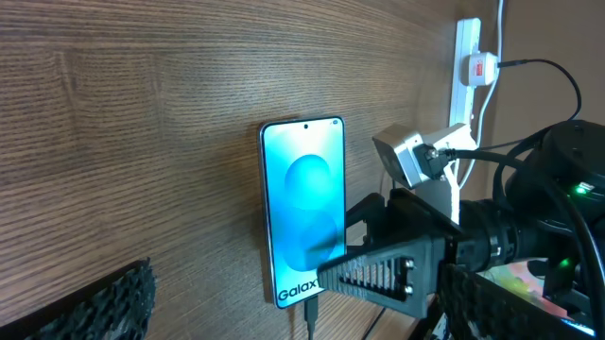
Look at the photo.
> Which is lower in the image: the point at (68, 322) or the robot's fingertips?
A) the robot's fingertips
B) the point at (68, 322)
B)
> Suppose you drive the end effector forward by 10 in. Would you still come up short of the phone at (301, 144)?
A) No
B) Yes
A)
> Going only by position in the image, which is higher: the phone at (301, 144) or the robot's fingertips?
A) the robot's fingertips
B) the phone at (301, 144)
B)
